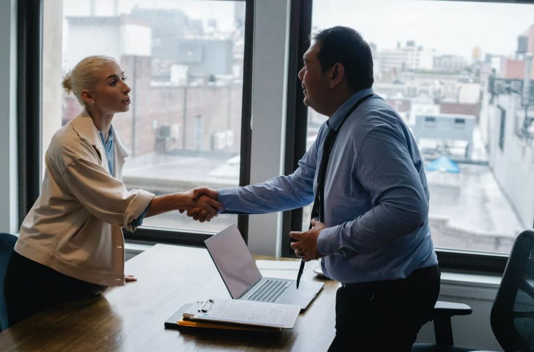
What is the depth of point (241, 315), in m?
1.862
